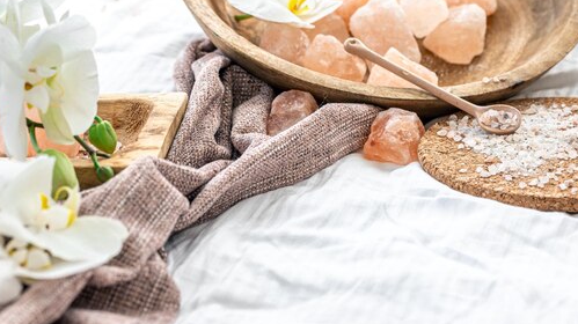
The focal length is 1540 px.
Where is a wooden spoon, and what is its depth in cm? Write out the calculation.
Position in the image: (482, 115)
Endpoints: (343, 45), (517, 126)
Span in pixels = sqrt((517 - 343)**2 + (126 - 45)**2) = 192 px
Actual span ~ 12.7 cm
Distance from the camera = focal length * actual span / span in pixels = 1540 * 12.7 / 192 = 101.9 cm
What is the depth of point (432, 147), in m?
0.996
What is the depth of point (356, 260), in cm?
89.5
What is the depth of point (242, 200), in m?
0.955
